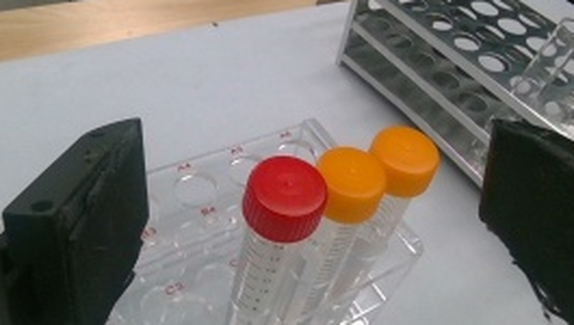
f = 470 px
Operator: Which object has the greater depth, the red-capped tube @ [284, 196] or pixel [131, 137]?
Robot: the red-capped tube @ [284, 196]
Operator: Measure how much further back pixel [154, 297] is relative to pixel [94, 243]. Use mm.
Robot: 84 mm
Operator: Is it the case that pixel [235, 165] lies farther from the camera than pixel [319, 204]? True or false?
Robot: true
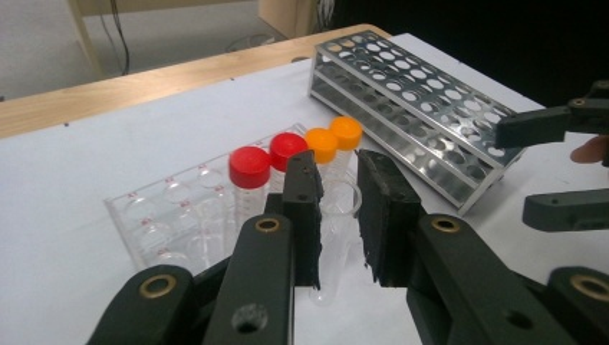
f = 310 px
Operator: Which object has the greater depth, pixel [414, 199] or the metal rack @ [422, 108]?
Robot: the metal rack @ [422, 108]
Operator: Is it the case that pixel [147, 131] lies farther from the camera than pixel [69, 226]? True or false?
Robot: true
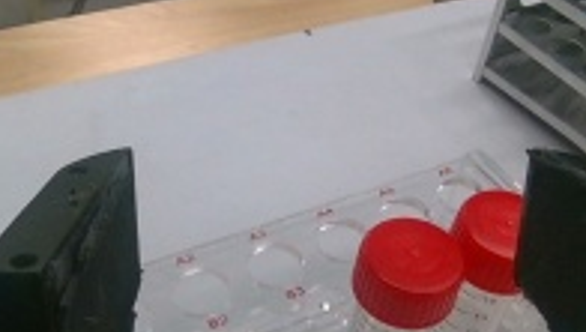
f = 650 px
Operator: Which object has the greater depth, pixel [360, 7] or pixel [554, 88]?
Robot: pixel [360, 7]
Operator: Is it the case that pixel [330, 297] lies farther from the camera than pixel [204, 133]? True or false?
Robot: false
